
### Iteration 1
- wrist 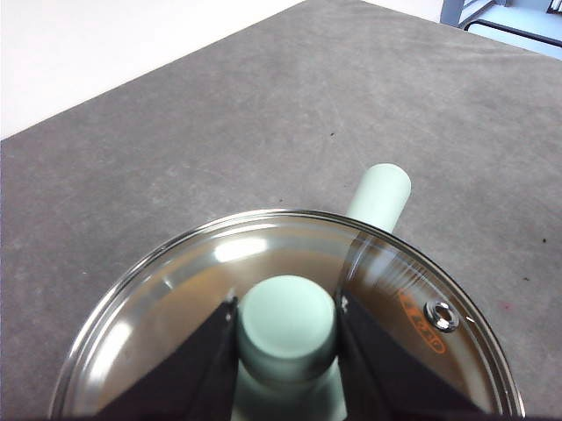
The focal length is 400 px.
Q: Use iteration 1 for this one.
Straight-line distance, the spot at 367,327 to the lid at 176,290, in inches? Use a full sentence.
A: Measured point to point, the spot at 367,327 and the lid at 176,290 are 3.8 inches apart.
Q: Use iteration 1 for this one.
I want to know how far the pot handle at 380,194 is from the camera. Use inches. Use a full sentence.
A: The scene depth at the pot handle at 380,194 is 9.5 inches.

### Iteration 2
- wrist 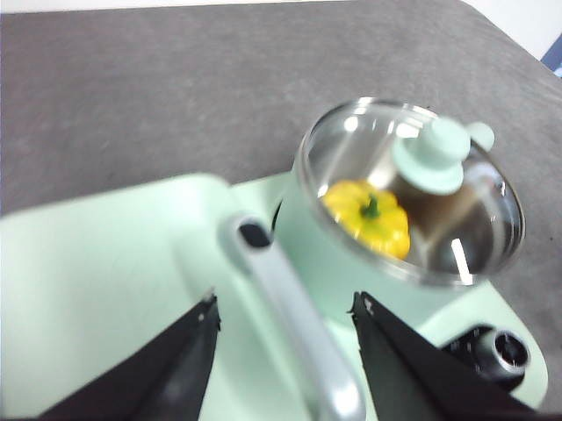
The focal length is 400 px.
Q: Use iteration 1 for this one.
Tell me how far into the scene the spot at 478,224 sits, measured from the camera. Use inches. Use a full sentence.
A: As far as I can tell, the spot at 478,224 is 14.9 inches from the camera.
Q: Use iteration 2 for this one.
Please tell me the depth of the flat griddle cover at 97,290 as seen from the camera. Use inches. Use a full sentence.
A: Relative to the camera, the flat griddle cover at 97,290 sits at a depth of 9.1 inches.
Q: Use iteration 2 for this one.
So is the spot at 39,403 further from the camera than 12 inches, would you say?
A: no
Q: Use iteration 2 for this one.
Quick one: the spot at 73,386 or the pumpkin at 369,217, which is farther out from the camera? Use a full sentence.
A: For the pumpkin at 369,217 versus the spot at 73,386, the deeper object is the pumpkin at 369,217.
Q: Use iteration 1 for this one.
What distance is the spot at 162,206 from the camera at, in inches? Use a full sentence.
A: The scene depth at the spot at 162,206 is 15.4 inches.
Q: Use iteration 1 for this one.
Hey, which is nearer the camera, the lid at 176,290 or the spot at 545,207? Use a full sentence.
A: Weighing the lid at 176,290 against the spot at 545,207 for camera distance, the nearer is the lid at 176,290.
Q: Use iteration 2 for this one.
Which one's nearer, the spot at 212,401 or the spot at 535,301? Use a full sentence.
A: Between the spot at 212,401 and the spot at 535,301, the one closer to the camera is the spot at 212,401.
